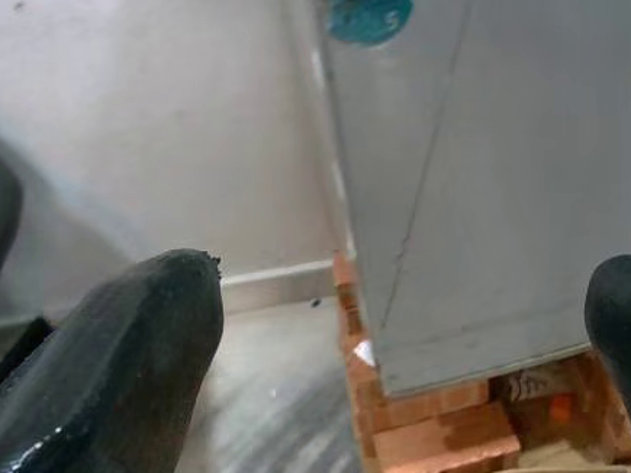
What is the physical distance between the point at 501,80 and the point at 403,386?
1.341 ft

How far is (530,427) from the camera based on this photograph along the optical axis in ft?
2.987

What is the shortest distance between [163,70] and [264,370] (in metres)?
0.571

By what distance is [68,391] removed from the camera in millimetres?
63

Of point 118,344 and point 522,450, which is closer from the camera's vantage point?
point 118,344

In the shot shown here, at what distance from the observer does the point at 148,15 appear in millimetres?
944

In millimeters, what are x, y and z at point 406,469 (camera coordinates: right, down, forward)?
(133, 338, 847)

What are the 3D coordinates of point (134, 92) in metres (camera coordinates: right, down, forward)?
(-0.293, -0.235, 1.005)

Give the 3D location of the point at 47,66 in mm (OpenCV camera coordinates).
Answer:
(-417, -267, 978)

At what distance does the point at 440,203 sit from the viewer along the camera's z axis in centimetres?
60.3

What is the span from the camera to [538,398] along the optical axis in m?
0.947

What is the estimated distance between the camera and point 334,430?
1012 mm

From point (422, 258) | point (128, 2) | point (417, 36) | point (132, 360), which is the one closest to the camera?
point (132, 360)

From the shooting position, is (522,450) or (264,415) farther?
(264,415)

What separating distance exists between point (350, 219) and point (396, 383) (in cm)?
26.4

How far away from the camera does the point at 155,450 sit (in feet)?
0.250

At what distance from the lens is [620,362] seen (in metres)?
0.088

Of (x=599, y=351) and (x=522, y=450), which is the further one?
(x=522, y=450)

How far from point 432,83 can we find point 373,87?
5.4 centimetres

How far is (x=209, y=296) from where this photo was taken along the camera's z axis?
99 millimetres

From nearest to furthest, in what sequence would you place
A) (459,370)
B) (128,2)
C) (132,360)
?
(132,360), (459,370), (128,2)

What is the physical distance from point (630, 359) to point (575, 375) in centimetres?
91.3

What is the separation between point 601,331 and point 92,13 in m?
0.994
